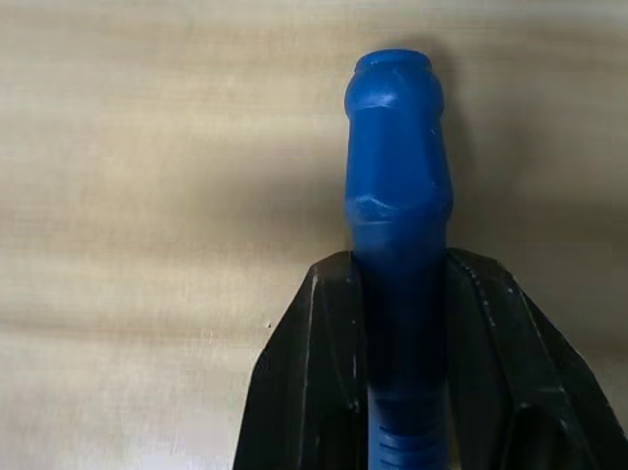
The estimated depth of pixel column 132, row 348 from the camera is 11 centimetres.
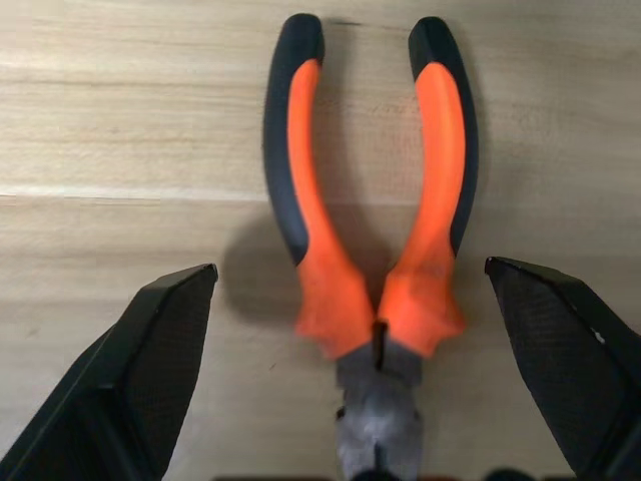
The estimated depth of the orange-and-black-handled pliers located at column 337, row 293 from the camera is 10 centimetres.
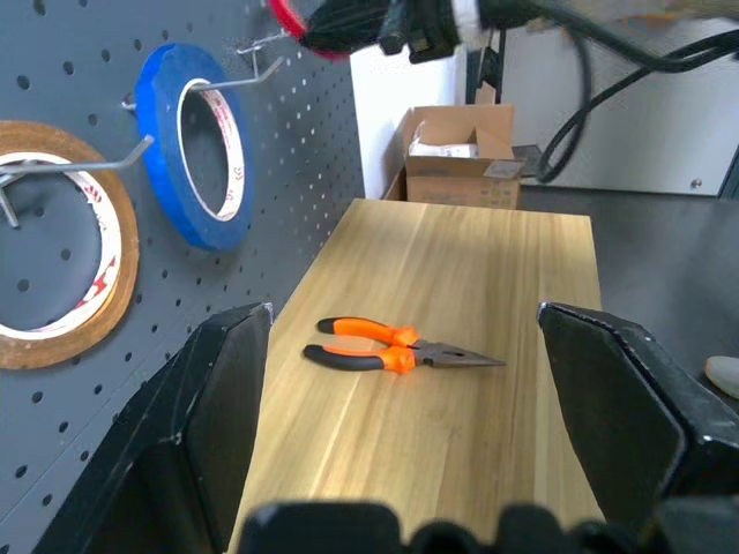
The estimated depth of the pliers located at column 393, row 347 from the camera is 37 centimetres.
